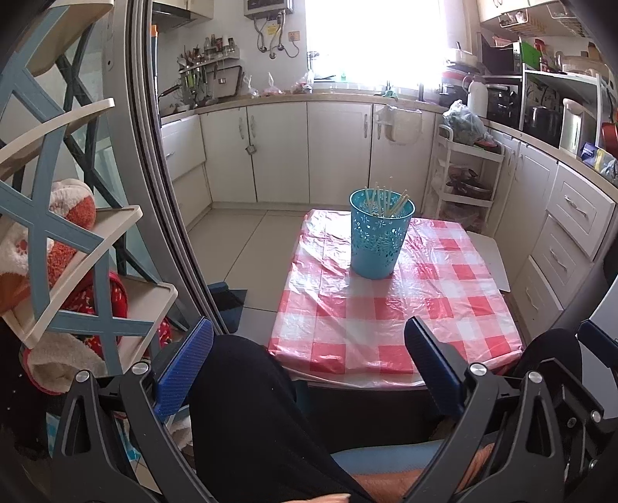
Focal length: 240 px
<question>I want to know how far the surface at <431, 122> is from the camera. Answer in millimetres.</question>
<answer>~1072 mm</answer>
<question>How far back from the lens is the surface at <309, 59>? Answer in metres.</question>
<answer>~1.372 m</answer>
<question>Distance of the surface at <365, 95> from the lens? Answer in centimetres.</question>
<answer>~107.4 cm</answer>
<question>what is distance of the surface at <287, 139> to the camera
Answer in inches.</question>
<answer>~51.4 in</answer>
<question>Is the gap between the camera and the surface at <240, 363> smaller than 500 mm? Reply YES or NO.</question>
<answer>YES</answer>
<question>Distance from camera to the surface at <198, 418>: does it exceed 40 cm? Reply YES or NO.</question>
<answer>NO</answer>
